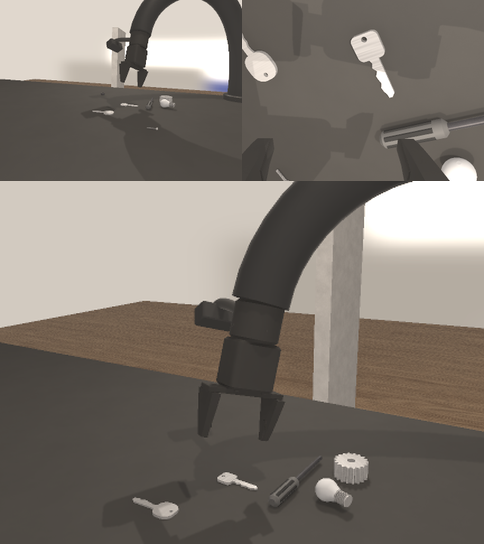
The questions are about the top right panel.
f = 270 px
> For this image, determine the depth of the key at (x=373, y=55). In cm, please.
It's roughly 18.5 cm from the lens.
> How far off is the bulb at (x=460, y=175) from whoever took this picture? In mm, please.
It's roughly 203 mm from the lens.
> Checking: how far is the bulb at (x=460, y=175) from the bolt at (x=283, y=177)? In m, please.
Around 0.177 m, point to point.
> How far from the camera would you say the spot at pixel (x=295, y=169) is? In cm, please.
It's 27.6 cm away.
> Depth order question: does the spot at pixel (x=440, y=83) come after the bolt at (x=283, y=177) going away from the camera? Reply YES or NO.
NO
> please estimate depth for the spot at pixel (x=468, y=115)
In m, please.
Roughly 0.200 m.
